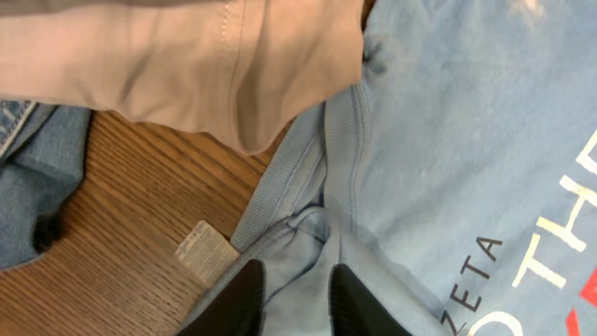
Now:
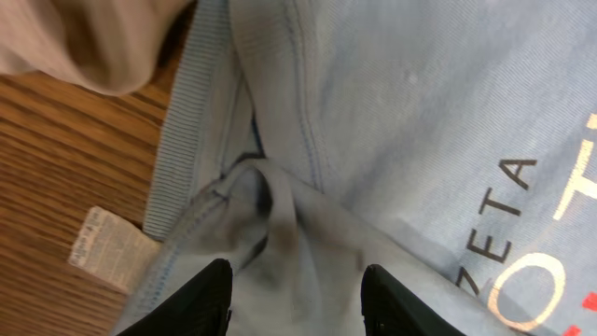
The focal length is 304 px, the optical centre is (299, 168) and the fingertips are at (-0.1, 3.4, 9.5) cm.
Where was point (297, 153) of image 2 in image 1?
[343, 208]
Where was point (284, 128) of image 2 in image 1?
[340, 191]
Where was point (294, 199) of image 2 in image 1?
[336, 238]
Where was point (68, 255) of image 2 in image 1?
[174, 250]
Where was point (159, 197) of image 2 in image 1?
[247, 221]
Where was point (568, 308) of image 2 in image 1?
out of view
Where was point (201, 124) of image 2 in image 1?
[289, 180]
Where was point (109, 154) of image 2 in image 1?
[222, 188]
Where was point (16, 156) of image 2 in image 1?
[164, 178]
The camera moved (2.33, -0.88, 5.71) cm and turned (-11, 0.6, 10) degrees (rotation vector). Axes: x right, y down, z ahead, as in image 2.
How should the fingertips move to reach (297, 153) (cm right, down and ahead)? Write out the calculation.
Match in image 1: (343, 208)
Lens distortion: small
With the camera's turn undone = (343, 208) rotated by (11, -0.6, -10) degrees = (341, 142)
Shift in x = 341 − 297 = 44 px
Pixels from centre = 341 − 299 = 42 px
Depth = (focal length × move right − pixels from centre × move ahead) / shift = (304 × 2.33 − 42 × 5.71) / 44 = (708.32 − 239.82) / 44 = 468.5 / 44 = 10.6 cm
Right of the camera = (x − centre x) × depth / focal length = (297 − 299) × 10.6 / 304 = -0.1 cm
Down from the camera = (y − centre y) × depth / focal length = (153 − 168) × 10.6 / 304 = -0.5 cm
From the fingertips = (right, down, depth) − fingertips = (-0.1, -0.5, 10.6) − (-0.1, 3.4, 9.5) = (0.0, -3.9, 1.1) cm
Between the fingers? no
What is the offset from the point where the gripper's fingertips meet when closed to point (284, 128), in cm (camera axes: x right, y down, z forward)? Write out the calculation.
Match in image 1: (340, 191)
Lens distortion: small
With the camera's turn undone = (340, 191) rotated by (11, -0.6, -10) degrees = (335, 125)
Shift in x = 335 − 284 = 51 px
Pixels from centre = 335 − 299 = 36 px
Depth = (focal length × move right − pixels from centre × move ahead) / shift = (304 × 2.33 − 36 × 5.71) / 51 = (708.32 − 205.56) / 51 = 502.76 / 51 = 9.9 cm
Right of the camera = (x − centre x) × depth / focal length = (284 − 299) × 9.9 / 304 = -0.5 cm
Down from the camera = (y − centre y) × depth / focal length = (128 − 168) × 9.9 / 304 = -1.3 cm
From the fingertips = (right, down, depth) − fingertips = (-0.5, -1.3, 9.9) − (-0.1, 3.4, 9.5) = (-0.4, -4.7, 0.4) cm
Between the fingers? no
